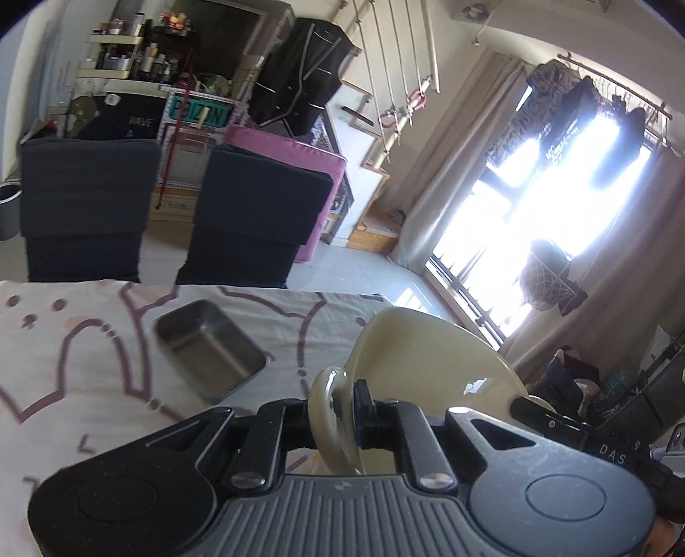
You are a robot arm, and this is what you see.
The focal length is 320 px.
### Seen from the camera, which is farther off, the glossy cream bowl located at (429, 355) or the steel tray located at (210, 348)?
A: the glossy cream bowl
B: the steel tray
B

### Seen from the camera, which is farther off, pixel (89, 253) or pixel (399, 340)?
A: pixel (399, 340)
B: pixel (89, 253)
B

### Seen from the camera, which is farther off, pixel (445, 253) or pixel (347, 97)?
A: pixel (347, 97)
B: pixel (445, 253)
B

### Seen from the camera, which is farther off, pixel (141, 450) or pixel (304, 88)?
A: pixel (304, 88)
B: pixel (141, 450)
A

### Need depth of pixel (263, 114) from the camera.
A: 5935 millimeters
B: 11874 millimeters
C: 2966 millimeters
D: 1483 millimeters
D

